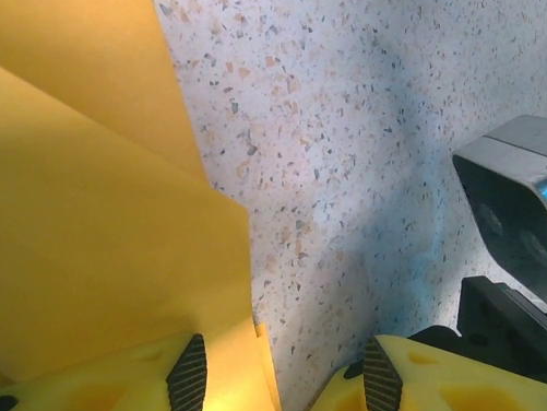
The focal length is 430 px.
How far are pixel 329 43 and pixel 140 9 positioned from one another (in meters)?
0.06

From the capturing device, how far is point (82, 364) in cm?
7.4

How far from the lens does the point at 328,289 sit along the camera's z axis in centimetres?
13.7

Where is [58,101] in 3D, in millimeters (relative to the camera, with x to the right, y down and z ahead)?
(-35, -17, 69)

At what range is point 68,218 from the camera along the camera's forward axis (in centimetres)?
7.2

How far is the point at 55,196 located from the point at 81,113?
0.01 metres

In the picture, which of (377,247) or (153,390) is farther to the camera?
(377,247)

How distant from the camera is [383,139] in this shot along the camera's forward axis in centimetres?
15.0

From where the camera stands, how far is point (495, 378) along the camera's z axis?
0.226 ft

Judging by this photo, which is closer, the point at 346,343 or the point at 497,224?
the point at 497,224

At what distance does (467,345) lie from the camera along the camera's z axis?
132 millimetres

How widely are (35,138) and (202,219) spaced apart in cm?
3.7

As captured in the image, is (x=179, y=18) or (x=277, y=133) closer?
(x=179, y=18)

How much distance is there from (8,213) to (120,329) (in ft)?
0.10

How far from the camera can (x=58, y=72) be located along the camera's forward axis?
0.07 m

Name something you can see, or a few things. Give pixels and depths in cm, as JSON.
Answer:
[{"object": "paper", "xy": [59, 211], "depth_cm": 7.1}]

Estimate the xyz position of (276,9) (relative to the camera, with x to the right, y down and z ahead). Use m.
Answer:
(0.001, -0.050, 0.107)

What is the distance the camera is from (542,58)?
28.1 centimetres
